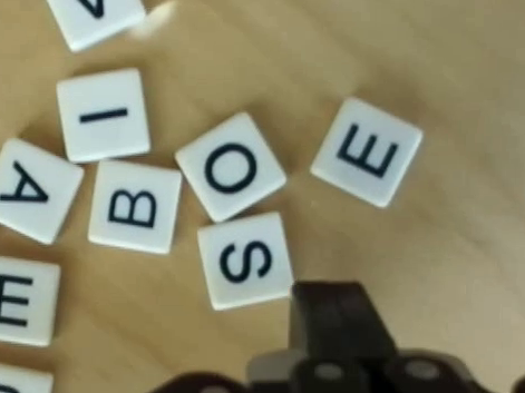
How much jaw opening does the white tile at pixel <371, 140> require?
(1) 0.4 centimetres
(2) 4.1 centimetres
(3) 1.9 centimetres
(4) 0.9 centimetres
-> (3) 1.9 centimetres
So how far away from us is the white tile at pixel <371, 140> in this picture?
(1) 18.0 centimetres
(2) 32.4 centimetres
-> (1) 18.0 centimetres
